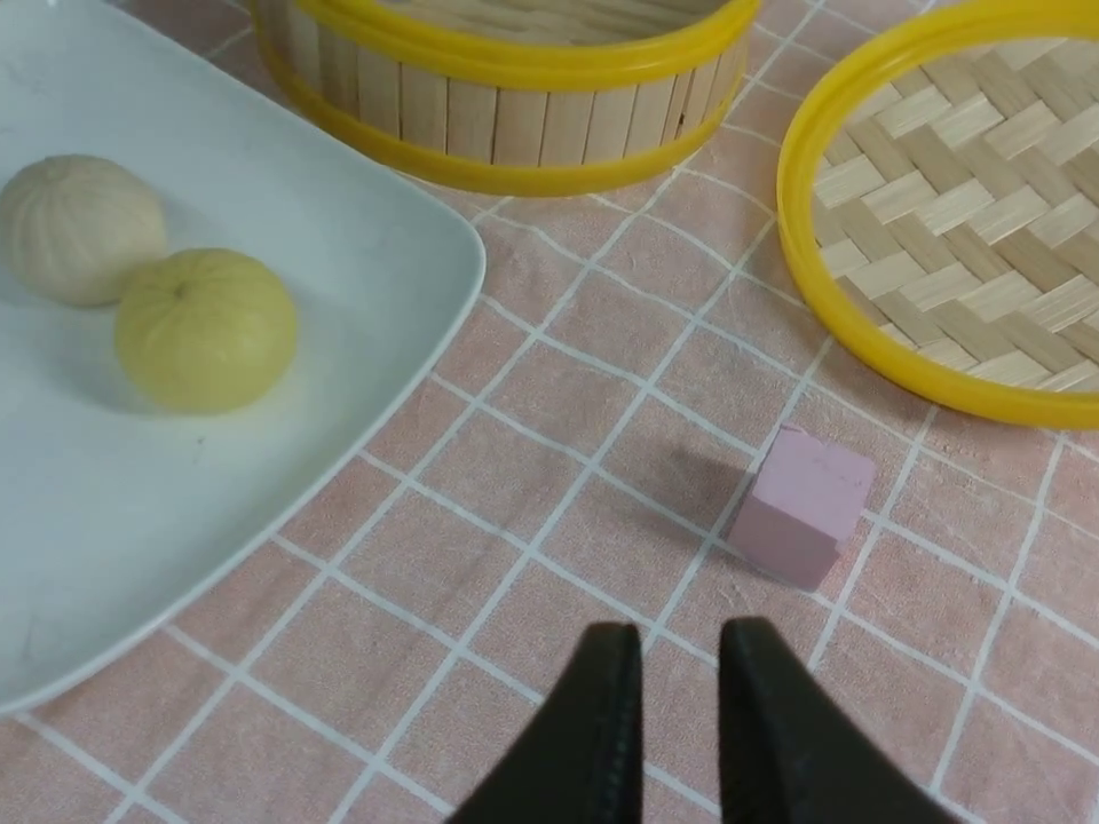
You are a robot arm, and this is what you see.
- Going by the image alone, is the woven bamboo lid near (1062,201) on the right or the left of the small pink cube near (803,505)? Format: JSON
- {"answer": "right"}
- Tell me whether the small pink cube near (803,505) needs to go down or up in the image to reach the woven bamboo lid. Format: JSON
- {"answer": "up"}
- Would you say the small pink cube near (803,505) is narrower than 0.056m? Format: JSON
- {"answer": true}
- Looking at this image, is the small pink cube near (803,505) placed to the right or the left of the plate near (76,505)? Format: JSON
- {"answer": "right"}
